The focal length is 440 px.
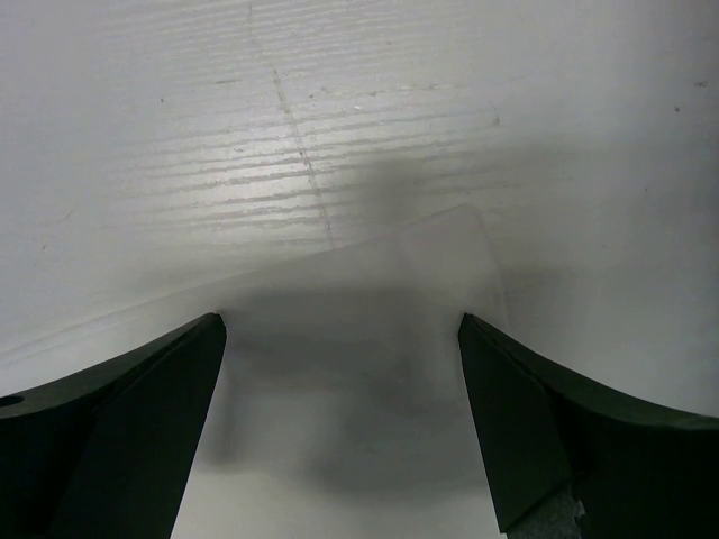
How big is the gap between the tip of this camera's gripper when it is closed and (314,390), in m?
0.027

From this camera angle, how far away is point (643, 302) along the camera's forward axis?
0.150m

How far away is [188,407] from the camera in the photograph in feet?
0.391

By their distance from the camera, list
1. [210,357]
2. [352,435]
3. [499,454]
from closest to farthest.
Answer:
[499,454], [210,357], [352,435]

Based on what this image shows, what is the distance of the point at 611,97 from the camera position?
13.8 cm

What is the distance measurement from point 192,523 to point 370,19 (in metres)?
0.190

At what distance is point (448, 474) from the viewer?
0.163m

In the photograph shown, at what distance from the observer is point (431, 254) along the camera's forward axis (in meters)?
0.148

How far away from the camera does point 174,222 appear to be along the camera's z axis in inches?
5.80

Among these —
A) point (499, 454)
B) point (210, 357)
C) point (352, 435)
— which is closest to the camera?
point (499, 454)

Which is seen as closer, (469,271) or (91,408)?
(91,408)

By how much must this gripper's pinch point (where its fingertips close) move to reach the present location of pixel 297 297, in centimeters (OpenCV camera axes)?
(-1.5, -0.9, 0.2)

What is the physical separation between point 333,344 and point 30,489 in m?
0.099

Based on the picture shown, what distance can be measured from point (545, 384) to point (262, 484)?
0.121 meters

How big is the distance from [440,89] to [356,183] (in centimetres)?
4.0

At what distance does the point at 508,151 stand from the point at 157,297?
0.419ft

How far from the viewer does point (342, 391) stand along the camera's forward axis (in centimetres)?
15.8

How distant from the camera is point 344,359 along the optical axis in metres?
0.155

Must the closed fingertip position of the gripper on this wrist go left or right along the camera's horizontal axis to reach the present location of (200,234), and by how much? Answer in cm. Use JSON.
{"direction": "left", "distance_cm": 4.7}

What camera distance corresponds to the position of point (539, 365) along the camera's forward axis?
0.319ft

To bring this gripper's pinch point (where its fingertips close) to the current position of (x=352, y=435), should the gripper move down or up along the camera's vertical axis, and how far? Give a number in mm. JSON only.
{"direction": "down", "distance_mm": 42}

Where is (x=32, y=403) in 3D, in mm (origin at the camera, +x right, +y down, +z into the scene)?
(-54, 21, 71)

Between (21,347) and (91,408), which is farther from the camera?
(21,347)

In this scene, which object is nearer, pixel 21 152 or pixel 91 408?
pixel 91 408

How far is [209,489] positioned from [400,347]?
0.297 feet

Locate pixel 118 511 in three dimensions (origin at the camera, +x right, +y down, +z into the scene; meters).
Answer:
(-0.047, 0.046, 0.085)

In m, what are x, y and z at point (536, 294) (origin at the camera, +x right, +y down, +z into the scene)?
(0.061, 0.006, 0.150)
